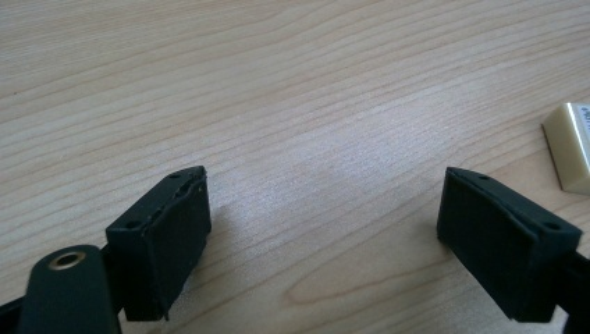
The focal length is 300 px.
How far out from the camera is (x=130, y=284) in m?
0.063

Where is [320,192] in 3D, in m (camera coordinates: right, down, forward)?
(0.009, 0.009, 0.109)

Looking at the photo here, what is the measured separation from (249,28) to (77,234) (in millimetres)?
117

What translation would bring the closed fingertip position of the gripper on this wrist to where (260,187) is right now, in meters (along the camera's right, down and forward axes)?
(-0.022, 0.000, -0.003)

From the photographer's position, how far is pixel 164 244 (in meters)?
0.066

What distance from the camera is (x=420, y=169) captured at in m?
0.114

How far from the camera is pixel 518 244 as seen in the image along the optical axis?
0.063 meters

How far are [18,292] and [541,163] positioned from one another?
184 millimetres

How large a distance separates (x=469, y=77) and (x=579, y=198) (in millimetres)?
64

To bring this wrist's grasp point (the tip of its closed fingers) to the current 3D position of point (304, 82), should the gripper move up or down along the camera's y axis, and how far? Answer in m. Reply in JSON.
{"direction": "up", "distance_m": 0.045}

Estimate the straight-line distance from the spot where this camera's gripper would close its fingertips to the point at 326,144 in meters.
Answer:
0.018

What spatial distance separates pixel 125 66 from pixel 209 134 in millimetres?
58

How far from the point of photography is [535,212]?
6.5cm

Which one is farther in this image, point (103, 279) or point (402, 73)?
point (402, 73)

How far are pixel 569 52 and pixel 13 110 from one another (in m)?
0.253

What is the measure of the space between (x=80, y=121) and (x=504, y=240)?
0.151m

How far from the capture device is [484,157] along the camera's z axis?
0.381ft

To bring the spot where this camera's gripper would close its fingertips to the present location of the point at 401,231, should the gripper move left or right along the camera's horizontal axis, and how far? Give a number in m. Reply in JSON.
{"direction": "right", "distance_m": 0.027}

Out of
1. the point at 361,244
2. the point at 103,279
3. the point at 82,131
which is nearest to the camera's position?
the point at 103,279

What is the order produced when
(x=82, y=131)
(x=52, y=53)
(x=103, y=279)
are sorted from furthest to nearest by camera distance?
(x=52, y=53)
(x=82, y=131)
(x=103, y=279)

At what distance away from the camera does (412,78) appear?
136 millimetres

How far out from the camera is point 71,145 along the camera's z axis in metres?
0.118

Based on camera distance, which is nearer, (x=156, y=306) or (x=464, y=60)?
(x=156, y=306)

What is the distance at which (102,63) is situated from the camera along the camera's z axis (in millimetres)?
140

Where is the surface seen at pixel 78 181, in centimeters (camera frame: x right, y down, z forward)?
(-8.0, 0.5, 11.1)

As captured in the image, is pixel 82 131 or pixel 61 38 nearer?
pixel 82 131

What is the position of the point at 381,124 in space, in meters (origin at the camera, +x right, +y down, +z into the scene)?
(0.035, -0.017, 0.124)
